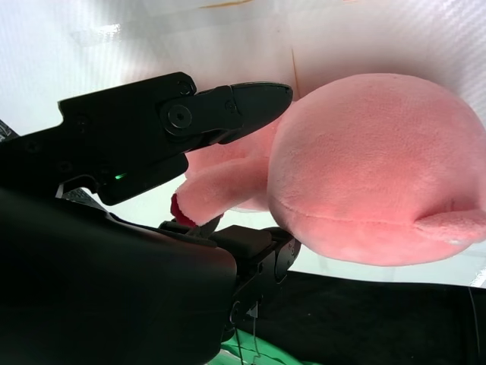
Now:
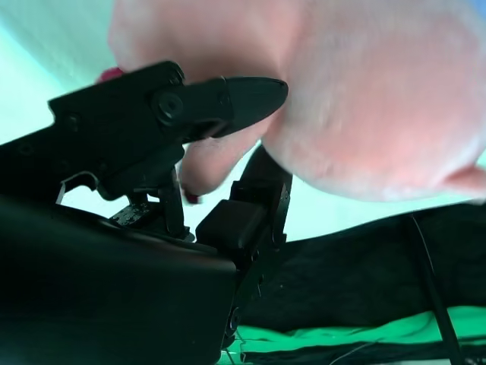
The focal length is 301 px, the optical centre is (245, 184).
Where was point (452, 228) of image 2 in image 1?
out of view
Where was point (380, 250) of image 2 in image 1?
[422, 311]
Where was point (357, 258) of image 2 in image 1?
[394, 312]
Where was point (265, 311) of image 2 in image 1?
[287, 333]
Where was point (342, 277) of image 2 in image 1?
[373, 326]
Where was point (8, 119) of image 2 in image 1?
hidden
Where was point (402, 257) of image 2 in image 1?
[445, 327]
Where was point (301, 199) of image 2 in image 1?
hidden
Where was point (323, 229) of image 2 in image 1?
[368, 274]
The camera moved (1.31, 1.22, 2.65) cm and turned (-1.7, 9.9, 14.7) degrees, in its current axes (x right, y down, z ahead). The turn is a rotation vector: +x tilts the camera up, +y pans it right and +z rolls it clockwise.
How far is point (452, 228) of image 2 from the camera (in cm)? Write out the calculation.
Same point in image 1: out of view, so can't triangulate
Estimated depth ≈ 57.6 cm
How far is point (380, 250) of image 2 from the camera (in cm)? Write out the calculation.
Same point in image 1: (422, 311)
Lens distortion: small
Corrected for the turn = (422, 311) rotated by (1.7, -9.9, -14.7) degrees = (379, 252)
Disparity in y = 252 − 250 = 2 px, too small to triangulate
Estimated depth ≈ 63.1 cm
